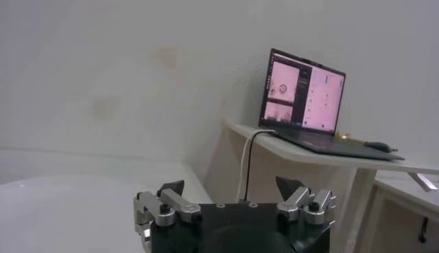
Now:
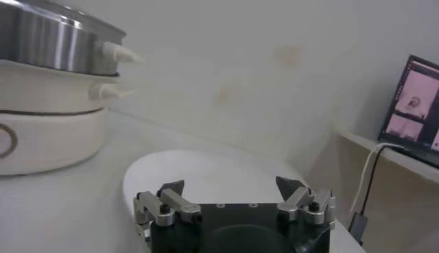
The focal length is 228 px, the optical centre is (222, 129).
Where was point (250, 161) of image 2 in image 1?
[138, 171]
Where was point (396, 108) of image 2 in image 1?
[269, 96]
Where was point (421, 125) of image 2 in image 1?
[291, 108]
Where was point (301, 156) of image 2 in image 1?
[197, 154]
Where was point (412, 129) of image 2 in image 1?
[285, 112]
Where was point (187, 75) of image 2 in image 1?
[48, 88]
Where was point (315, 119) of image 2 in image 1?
[203, 116]
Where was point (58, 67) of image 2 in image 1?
out of view
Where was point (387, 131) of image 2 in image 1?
[265, 117]
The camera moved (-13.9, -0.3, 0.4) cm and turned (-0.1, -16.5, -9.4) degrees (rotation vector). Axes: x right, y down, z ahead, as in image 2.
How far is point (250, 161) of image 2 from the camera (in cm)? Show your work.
Match in image 1: (138, 171)
Lens distortion: small
With the camera's turn undone = (138, 171) rotated by (0.1, 16.5, 9.4) degrees = (202, 160)
Parallax in x = 202 - 250 = -48 px
Pixels from centre = 202 - 222 = -20 px
Depth = (focal length × move right - pixels from centre × move ahead) / parallax = (228 × (-13.9) - (-20) × 0.4) / (-48) = (-3169.2 - (-8)) / (-48) = -3161.2 / (-48) = 65.9 cm
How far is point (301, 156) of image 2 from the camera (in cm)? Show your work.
Match in image 1: (197, 154)
Lens distortion: small
With the camera's turn undone = (197, 154) rotated by (0.1, 16.5, 9.4) degrees = (259, 155)
Parallax in x = 259 - 301 = -42 px
Pixels from centre = 259 - 222 = 37 px
Depth = (focal length × move right - pixels from centre × move ahead) / parallax = (228 × (-13.9) - 37 × 0.4) / (-42) = (-3169.2 - 14.8) / (-42) = -3184 / (-42) = 75.8 cm
